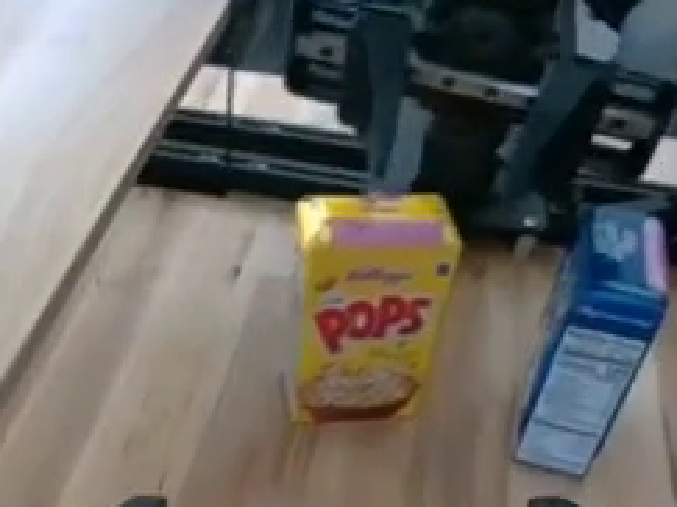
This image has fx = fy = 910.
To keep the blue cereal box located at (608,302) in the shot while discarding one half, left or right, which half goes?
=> Left.
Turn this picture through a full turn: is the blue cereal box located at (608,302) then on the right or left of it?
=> Right.
